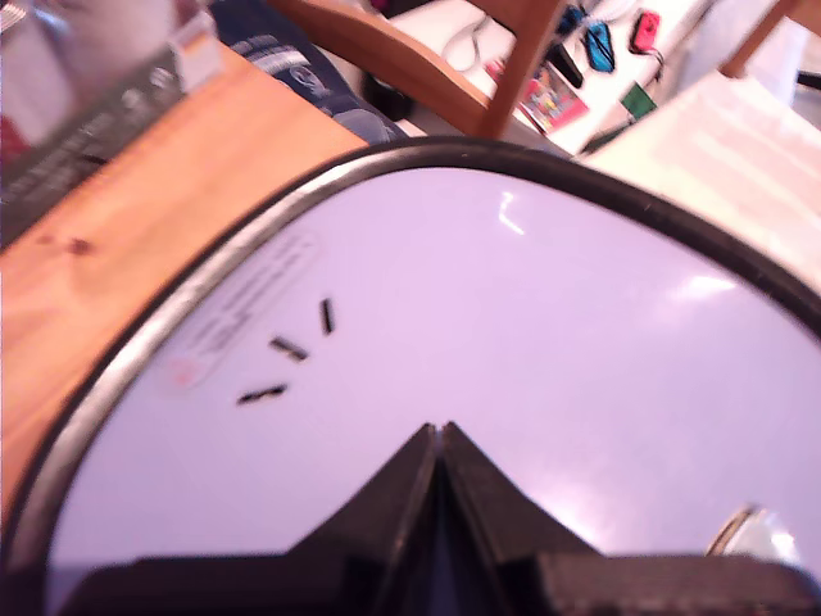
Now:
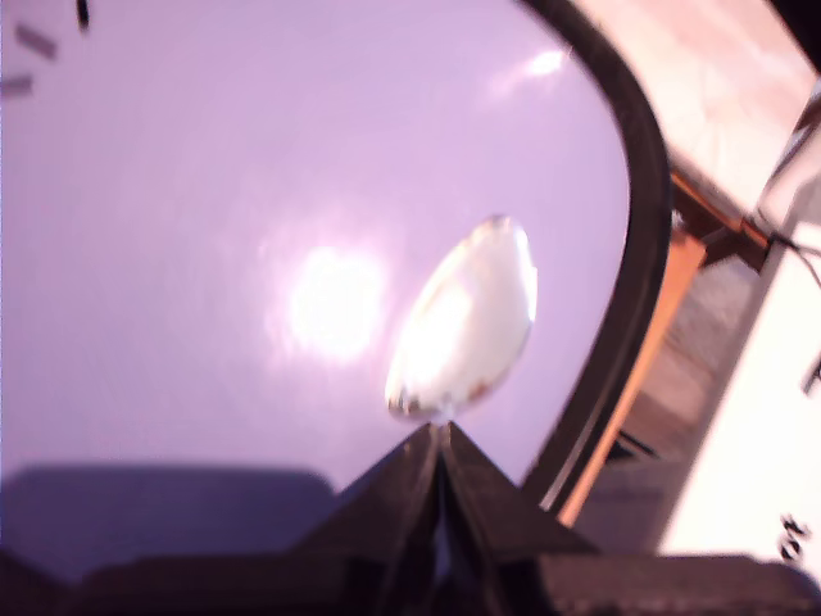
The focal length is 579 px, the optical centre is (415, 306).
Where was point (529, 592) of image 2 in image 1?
on the gripper
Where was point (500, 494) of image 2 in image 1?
on the gripper
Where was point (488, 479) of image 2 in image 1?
on the gripper
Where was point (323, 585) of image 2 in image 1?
on the gripper
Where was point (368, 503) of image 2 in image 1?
on the gripper
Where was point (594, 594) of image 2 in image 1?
on the gripper
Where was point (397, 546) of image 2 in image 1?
on the gripper
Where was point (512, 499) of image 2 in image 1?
on the gripper
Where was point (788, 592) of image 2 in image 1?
on the gripper
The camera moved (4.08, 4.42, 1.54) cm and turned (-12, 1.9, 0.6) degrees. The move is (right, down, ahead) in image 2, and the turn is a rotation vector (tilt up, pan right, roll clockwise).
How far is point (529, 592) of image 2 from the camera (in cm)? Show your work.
In image 1: it moves with the camera, so can't triangulate
Estimated depth ≈ 5.8 cm
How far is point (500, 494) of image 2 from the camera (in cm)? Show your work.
In image 1: it moves with the camera, so can't triangulate
Estimated depth ≈ 9.6 cm
